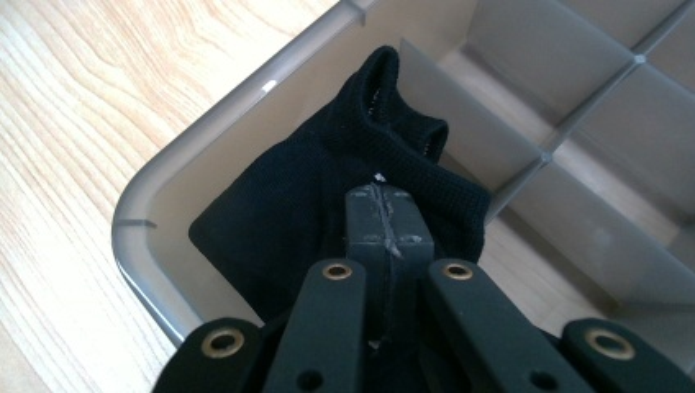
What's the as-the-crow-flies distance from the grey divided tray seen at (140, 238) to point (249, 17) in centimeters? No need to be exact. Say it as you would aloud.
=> Seventeen centimetres.
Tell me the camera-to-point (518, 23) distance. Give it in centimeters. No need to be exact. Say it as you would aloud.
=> Seventeen centimetres.
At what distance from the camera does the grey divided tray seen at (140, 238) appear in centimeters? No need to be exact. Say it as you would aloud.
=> Ten centimetres.
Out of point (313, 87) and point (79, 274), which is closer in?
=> Point (313, 87).
